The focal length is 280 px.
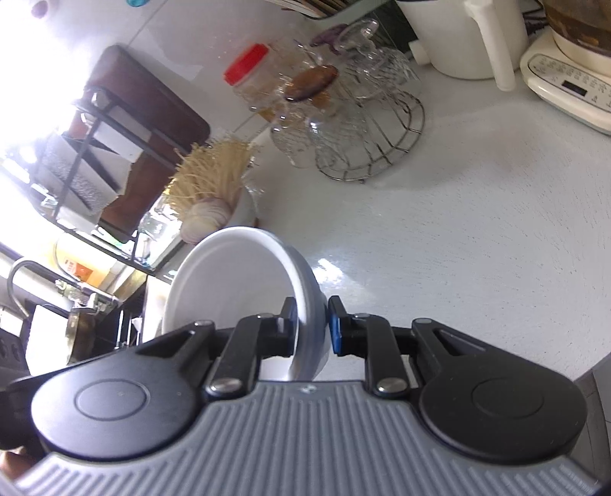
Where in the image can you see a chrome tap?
(11, 283)

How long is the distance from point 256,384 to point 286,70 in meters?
0.35

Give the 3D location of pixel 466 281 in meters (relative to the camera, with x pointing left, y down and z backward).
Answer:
(-0.129, 0.037, -0.207)

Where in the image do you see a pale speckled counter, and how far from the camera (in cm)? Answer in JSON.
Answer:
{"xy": [458, 236], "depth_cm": 22.9}

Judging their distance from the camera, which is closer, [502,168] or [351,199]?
[502,168]

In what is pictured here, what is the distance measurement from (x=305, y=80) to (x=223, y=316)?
8.88 inches

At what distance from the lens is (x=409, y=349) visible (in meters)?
0.08

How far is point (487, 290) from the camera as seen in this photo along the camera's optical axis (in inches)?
7.55

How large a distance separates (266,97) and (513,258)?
0.30 m

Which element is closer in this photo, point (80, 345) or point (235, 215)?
point (235, 215)

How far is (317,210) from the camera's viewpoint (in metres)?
0.36

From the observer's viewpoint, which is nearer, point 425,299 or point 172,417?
point 172,417

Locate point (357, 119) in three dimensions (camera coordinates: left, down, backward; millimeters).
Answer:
(-48, -119, -269)

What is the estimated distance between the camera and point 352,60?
11.23 inches

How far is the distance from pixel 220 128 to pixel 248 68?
0.15 m

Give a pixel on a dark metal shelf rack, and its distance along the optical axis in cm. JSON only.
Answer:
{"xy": [115, 126], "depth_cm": 34.2}

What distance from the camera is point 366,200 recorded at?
1.033 feet

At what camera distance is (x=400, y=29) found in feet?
1.13

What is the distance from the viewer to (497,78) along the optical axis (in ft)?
0.74

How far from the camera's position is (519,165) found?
0.21 m
